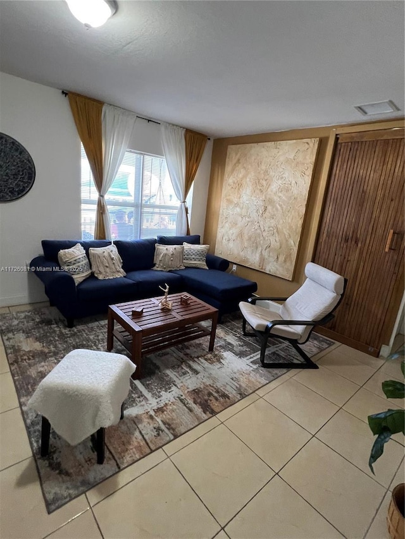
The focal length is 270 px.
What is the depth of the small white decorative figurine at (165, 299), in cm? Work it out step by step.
Opposite edges: (165, 283), (169, 310)
Actual size ≈ 26.4 cm
Apparent size = sqrt((169 - 165)^2 + (310 - 283)^2) = 27 px
Depth = focal length * actual size / apparent size = 270 * 26.4 / 27 = 264.0 cm
